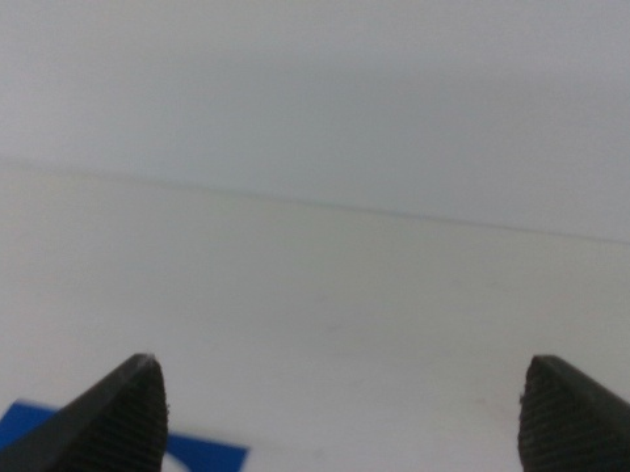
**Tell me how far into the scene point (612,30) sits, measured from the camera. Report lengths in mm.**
475 millimeters

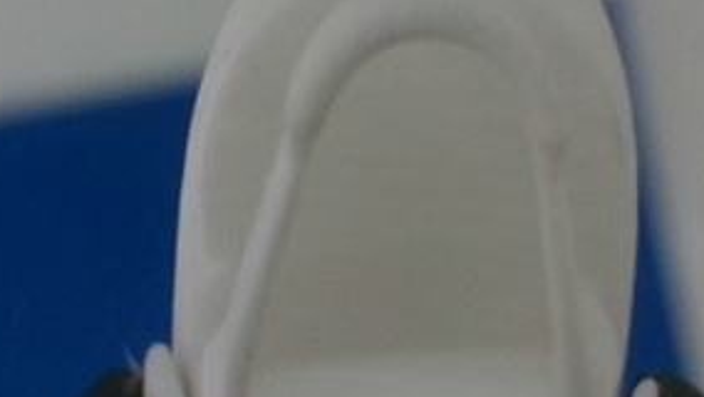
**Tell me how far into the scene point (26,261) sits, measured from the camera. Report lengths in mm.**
189 millimeters

